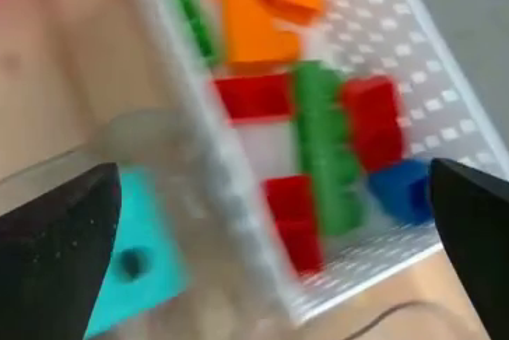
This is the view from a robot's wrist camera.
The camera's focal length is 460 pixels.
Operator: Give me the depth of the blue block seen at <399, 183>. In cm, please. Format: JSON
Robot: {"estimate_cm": 30.4}
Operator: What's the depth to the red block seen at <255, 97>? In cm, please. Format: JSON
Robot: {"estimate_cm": 32.8}
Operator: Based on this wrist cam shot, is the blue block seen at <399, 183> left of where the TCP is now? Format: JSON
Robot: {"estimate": false}
